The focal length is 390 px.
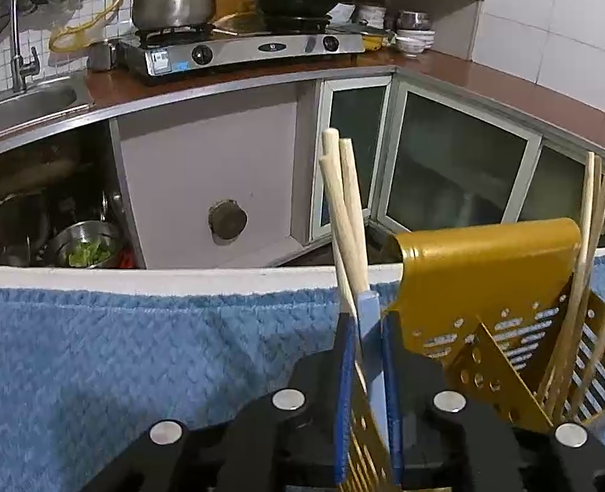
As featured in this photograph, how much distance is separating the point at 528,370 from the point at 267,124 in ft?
3.403

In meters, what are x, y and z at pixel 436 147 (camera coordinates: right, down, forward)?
(0.441, -0.327, 1.230)

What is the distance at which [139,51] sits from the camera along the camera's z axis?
0.841 metres

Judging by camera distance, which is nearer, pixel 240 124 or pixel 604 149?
pixel 604 149

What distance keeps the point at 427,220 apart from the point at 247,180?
2.167 feet

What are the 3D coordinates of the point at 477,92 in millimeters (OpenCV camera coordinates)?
(500, -449, 1007)

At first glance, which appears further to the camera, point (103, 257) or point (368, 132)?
point (368, 132)

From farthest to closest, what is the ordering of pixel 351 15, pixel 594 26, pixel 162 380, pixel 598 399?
pixel 351 15 → pixel 594 26 → pixel 162 380 → pixel 598 399

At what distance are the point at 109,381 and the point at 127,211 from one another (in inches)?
29.37

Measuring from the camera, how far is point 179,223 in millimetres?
1099

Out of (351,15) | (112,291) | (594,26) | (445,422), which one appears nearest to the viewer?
(445,422)

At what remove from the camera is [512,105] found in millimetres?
940

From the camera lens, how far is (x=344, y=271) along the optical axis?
5.54 inches

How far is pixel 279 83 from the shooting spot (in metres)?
0.974

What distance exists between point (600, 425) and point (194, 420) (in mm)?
247

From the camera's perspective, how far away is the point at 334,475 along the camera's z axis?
67 millimetres

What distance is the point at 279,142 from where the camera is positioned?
1.194 meters

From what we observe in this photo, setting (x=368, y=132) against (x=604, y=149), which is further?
(x=368, y=132)

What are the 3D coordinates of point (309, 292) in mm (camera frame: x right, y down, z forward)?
(6, 41, 351)

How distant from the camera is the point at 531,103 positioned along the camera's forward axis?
1007 mm

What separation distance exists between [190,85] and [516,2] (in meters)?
1.351

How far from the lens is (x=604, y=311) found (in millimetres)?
171

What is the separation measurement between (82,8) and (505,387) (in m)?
1.445
